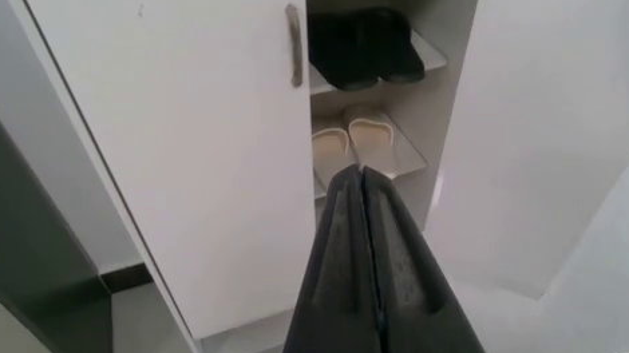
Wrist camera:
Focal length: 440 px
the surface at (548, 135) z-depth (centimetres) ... 60.1
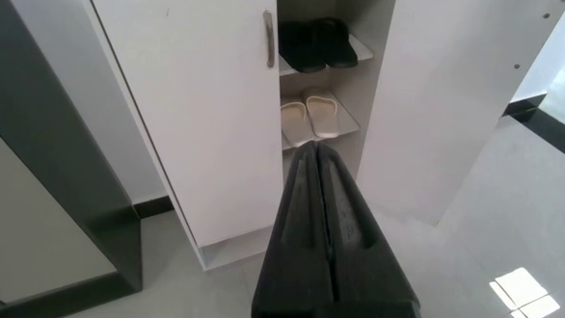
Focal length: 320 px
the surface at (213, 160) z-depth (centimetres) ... 64.1
